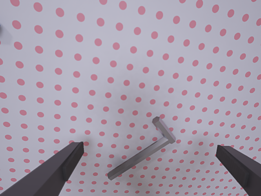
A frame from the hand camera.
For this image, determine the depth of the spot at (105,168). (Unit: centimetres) I'd estimate 14.9 centimetres.
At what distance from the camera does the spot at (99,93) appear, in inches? Somewhere near 4.6 inches.
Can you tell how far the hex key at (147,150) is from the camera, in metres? Roughly 0.138 metres from the viewpoint.
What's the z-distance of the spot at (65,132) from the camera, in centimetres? Around 12.6 centimetres.
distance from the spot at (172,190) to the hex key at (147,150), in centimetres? Straight line: 8.1 centimetres.
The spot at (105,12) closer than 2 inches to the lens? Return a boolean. False
